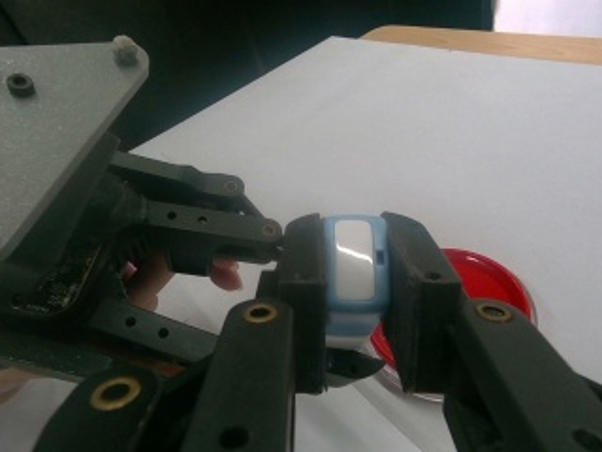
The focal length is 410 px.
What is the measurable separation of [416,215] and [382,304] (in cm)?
18.7

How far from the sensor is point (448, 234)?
0.244m

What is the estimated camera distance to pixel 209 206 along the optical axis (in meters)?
0.151

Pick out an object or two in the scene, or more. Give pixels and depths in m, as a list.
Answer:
- dish [482, 277]: 0.199 m

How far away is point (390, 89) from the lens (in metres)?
0.403

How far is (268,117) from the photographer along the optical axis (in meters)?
0.434

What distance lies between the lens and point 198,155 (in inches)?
16.25

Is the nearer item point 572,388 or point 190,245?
point 572,388

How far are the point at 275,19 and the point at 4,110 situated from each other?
3.785 ft

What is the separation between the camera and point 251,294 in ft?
0.838

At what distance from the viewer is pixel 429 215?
260 millimetres

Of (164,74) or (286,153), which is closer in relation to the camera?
(286,153)

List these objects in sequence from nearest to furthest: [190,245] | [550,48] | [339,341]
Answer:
[339,341], [190,245], [550,48]

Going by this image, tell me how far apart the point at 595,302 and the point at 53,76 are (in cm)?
22.6

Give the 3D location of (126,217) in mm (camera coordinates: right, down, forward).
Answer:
(-55, -3, 130)

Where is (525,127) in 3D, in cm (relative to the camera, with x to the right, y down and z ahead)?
(16.8, -7.4, 29.7)

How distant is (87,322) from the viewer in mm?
118

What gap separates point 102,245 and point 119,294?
0.016 m
